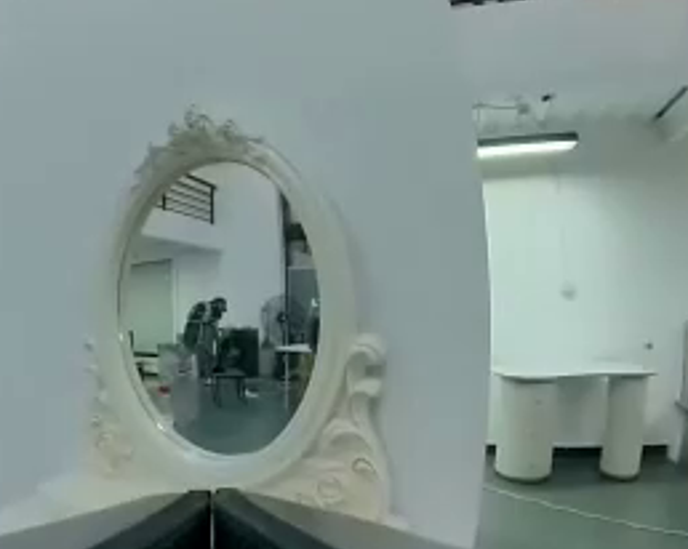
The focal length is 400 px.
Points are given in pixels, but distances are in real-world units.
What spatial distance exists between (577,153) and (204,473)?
11.087 ft

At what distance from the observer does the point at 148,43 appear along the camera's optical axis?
0.78m

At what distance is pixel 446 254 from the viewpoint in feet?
2.06

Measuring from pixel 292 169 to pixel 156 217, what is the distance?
316 mm

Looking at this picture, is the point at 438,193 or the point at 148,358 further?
the point at 148,358

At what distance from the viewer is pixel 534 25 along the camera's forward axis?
215.6 cm

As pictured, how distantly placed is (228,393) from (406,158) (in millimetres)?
508

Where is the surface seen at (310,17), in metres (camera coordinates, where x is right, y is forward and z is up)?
(-0.038, 0.691, 0.472)

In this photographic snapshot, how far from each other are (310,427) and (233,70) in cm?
66.5

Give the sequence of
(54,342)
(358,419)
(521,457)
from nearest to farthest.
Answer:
(358,419)
(54,342)
(521,457)

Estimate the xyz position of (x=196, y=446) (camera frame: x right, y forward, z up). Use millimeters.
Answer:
(-277, 712, -341)

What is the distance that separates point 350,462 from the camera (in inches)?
24.00

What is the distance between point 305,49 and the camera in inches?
27.12

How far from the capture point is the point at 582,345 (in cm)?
299.8

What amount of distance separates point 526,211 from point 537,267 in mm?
420

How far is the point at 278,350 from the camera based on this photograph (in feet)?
2.25

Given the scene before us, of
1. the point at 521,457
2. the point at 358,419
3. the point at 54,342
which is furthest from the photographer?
the point at 521,457

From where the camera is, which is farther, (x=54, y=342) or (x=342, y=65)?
(x=54, y=342)

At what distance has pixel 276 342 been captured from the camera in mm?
690

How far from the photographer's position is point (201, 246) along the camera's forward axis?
2.407 feet

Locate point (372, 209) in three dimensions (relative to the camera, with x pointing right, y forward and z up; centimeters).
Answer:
(4.5, 65.0, 10.2)

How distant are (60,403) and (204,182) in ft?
2.20

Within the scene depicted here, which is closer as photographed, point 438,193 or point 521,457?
point 438,193
